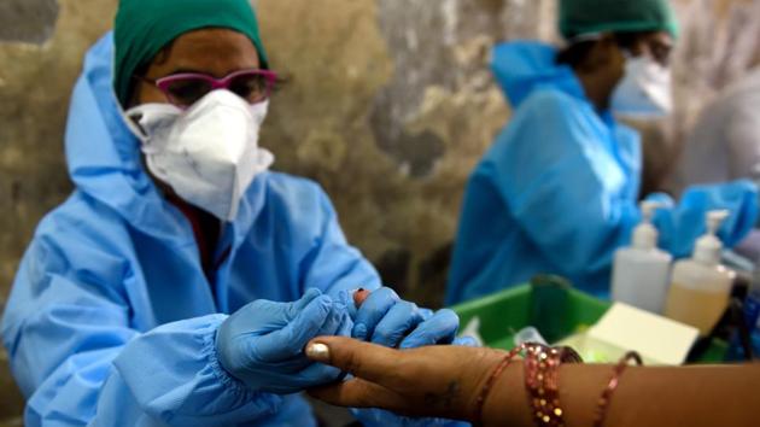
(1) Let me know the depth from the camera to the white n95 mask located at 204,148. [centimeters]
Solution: 78.3
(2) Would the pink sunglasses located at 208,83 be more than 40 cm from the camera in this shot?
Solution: yes
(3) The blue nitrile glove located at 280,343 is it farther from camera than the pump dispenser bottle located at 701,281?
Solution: no
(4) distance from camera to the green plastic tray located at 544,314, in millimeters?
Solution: 1021
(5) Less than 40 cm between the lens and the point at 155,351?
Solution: no
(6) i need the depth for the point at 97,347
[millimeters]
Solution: 719
